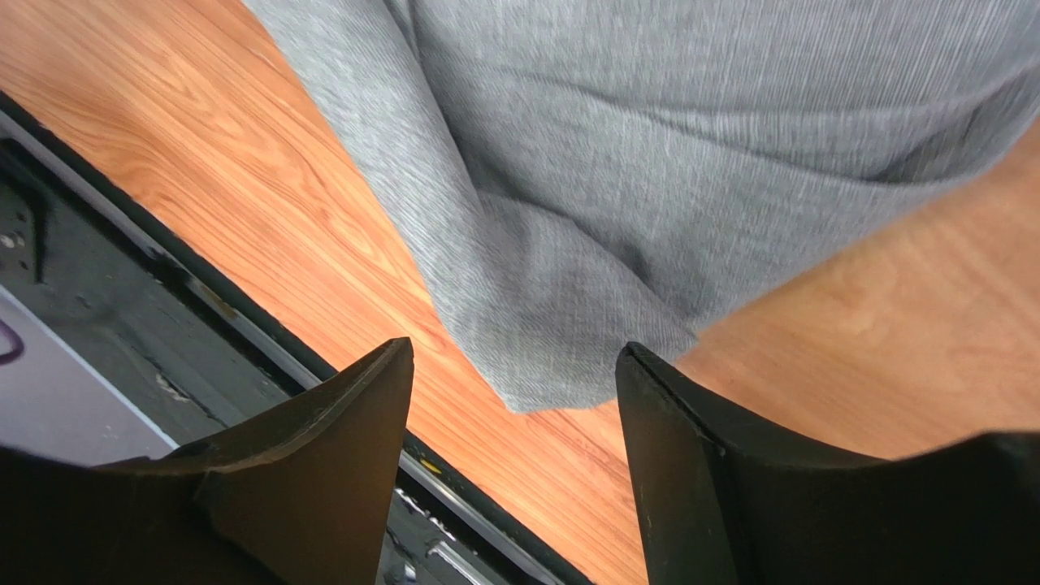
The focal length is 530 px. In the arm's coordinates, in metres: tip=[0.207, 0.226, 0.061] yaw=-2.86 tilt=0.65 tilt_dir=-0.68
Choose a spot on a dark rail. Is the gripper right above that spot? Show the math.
Dark rail: pixel (110, 305)
Spot straight below the gripper: (530, 331)
Offset right in the image ≈ -0.301 m
Offset up in the image ≈ -0.051 m, after correcting for the viewing angle (in raw pixels, the point is above the landing spot)
Image right, in the arm's axes = (cos(yaw), sin(yaw)) = (cos(-2.86), sin(-2.86)) = (-0.961, -0.278)
Image up, in the arm's axes = (-sin(yaw), cos(yaw)) = (0.278, -0.961)
Move = offset right * image right + offset up * image up = -0.301 * (-0.961, -0.278) + (-0.051) * (0.278, -0.961) = (0.275, 0.133) m
Goal = tip + move = (0.207, 0.226) + (0.275, 0.133) = (0.482, 0.359) m
Length of the move = sqrt(0.275^2 + 0.133^2) = 0.305 m
Lined up (within 0.02 m)? 0.305 >= 0.02, so no
